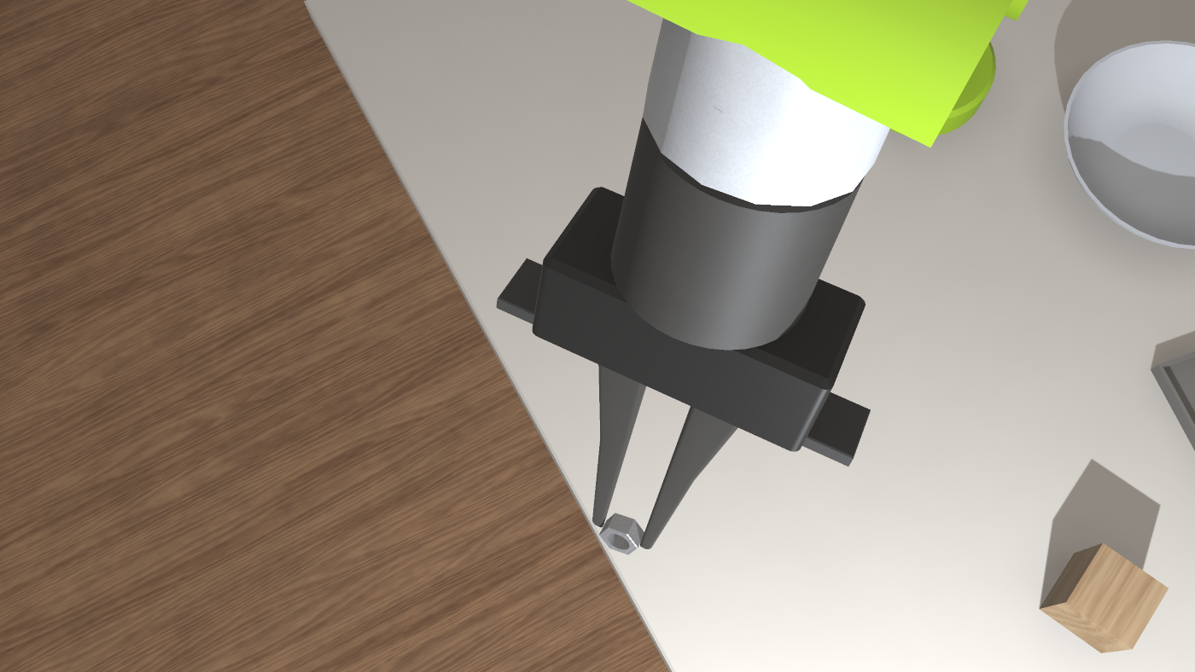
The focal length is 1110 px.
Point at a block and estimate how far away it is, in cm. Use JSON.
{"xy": [1104, 599], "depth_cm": 74.1}
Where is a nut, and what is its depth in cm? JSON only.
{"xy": [621, 534], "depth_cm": 47.7}
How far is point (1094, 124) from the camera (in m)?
0.901
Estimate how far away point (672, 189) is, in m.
0.298
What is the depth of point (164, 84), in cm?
165.0
